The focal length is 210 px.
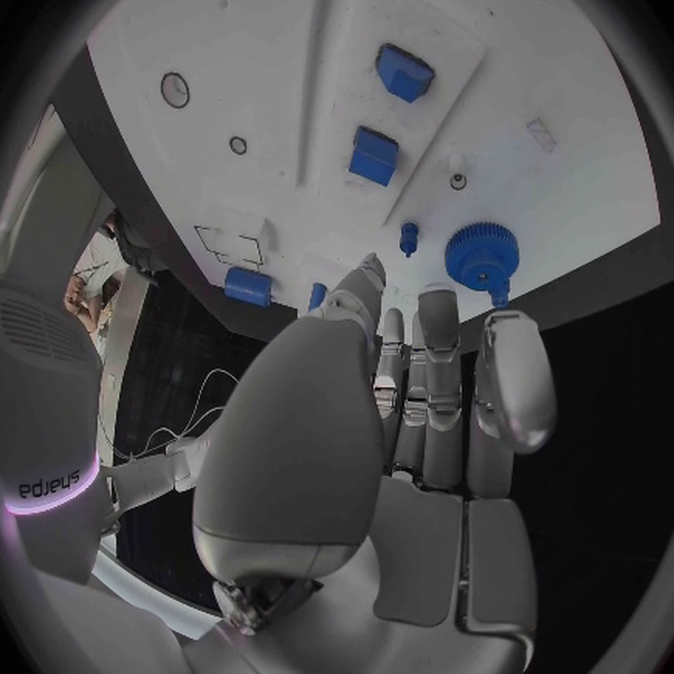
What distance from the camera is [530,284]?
0.491ft

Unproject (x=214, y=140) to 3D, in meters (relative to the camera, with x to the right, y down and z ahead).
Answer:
(-0.080, -0.102, 0.101)

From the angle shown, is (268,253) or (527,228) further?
(268,253)

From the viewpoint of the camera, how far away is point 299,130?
0.312 ft

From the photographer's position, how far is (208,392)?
1202mm

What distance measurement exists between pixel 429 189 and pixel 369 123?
0.181 feet

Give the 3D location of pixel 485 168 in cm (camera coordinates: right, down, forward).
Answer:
(8.5, -8.1, 8.8)

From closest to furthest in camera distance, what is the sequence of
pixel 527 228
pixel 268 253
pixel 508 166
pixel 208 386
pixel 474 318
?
pixel 508 166 → pixel 527 228 → pixel 268 253 → pixel 474 318 → pixel 208 386

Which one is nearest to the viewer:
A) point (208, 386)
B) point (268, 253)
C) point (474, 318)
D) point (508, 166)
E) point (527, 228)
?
point (508, 166)

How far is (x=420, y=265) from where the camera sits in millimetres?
187

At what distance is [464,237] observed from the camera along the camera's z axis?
13.0 centimetres

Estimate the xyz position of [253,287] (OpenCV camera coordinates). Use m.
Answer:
(-0.107, -0.051, 0.255)

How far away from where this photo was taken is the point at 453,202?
0.117 meters

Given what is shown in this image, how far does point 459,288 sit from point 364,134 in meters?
0.168

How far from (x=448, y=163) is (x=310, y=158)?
85 mm

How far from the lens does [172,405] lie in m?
1.072

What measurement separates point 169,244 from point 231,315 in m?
0.255

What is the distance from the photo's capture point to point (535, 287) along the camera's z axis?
0.491 feet

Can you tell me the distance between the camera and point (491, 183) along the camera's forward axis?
9.4 centimetres

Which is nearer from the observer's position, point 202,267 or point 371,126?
point 371,126

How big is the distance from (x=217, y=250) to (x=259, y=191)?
0.084 m

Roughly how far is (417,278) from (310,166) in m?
0.136

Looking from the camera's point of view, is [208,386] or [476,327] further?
[208,386]
